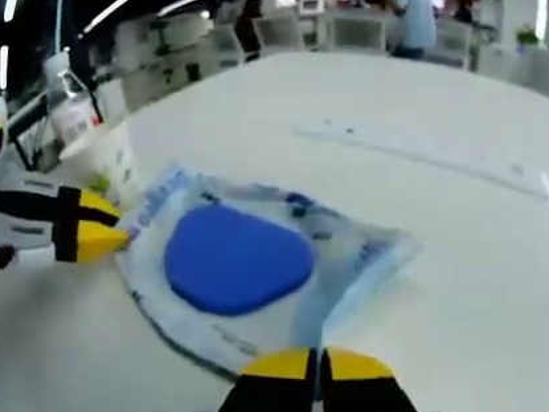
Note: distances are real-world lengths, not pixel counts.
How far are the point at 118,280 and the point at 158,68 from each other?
488.3 centimetres

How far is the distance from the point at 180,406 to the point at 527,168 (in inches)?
14.52

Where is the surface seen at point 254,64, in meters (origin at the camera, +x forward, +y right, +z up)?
(0.778, -0.071, 0.430)

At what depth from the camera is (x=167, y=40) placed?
4384 millimetres

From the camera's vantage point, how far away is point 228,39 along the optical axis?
2393mm

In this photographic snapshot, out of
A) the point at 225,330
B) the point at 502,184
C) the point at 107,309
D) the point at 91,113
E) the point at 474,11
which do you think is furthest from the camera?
the point at 474,11

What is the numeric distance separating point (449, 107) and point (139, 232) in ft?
1.43

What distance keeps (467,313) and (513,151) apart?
0.818 ft

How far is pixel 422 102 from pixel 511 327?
0.37 m

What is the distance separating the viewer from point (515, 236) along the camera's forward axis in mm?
151

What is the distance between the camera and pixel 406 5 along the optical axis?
5.274ft

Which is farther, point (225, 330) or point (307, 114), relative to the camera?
point (307, 114)

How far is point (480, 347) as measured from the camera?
0.10 meters

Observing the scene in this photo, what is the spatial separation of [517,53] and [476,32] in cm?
45.3

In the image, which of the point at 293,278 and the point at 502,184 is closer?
the point at 293,278

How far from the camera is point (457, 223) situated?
0.17 metres

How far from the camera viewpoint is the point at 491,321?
11.2 centimetres

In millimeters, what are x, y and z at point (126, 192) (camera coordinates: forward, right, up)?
(241, -142, 14)

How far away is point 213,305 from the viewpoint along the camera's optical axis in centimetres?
14.7

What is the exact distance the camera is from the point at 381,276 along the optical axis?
0.465 feet

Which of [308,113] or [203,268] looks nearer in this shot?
[203,268]

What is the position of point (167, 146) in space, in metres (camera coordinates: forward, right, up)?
(0.363, -0.149, 0.083)

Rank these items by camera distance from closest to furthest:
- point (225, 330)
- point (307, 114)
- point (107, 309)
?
point (225, 330), point (107, 309), point (307, 114)
